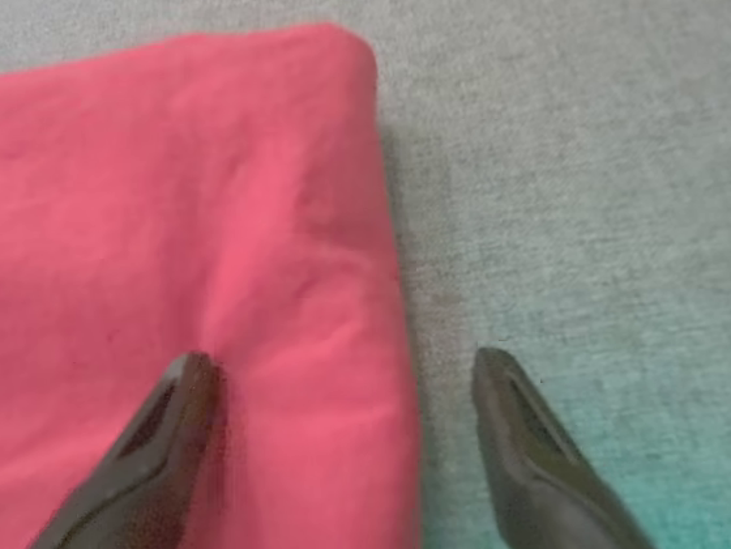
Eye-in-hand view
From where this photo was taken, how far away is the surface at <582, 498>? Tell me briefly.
The range from the camera to the surface at <582, 498> is 7.6 centimeters.
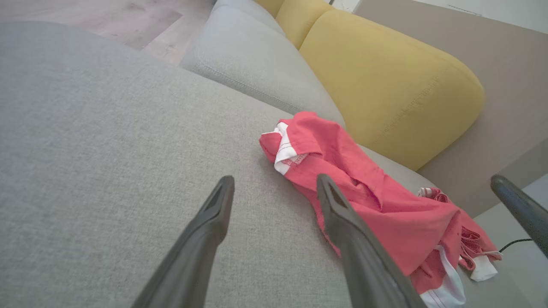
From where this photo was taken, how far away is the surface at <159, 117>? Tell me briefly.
The range from the camera to the surface at <159, 117> is 23.4 centimeters.
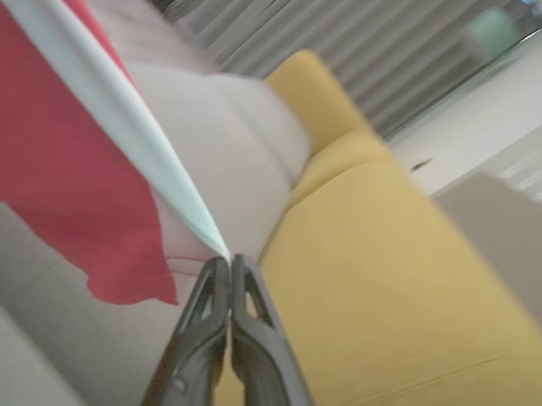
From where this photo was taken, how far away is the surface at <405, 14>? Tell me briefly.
The range from the camera to the surface at <405, 14> is 325.1 centimeters.
